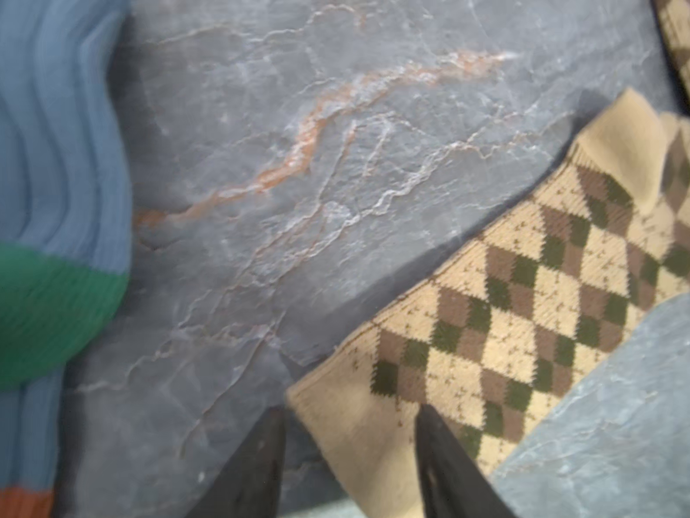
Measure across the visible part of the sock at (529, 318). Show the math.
Actual span: about 7.5 cm
Edge pixels: (470, 241), (577, 382)
Span in the image = sqrt((577 - 470)^2 + (382 - 241)^2) = 177 px
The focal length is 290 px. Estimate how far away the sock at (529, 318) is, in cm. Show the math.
Depth = focal length * actual span / span in the image = 290 * 7.5 / 177 = 12.3 cm
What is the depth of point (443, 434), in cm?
8.0
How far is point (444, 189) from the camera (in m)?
0.12
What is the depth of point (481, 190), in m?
0.12
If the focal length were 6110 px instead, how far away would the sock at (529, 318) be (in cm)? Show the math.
Depth = focal length * actual span / span in the image = 6110 * 7.5 / 177 = 258.9 cm
